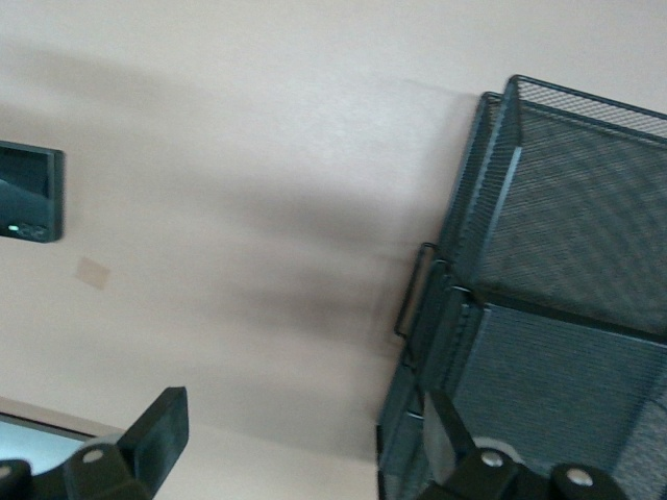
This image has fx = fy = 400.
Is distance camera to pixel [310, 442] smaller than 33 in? yep
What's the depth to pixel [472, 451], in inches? Looks like 4.3 in.
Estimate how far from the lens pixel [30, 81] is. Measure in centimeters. Looks like 34.2 cm.
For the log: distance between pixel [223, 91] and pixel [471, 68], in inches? approx 8.1 in
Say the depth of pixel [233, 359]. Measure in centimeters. Pixel [233, 359] sits about 39.2 cm away.
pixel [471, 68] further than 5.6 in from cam yep
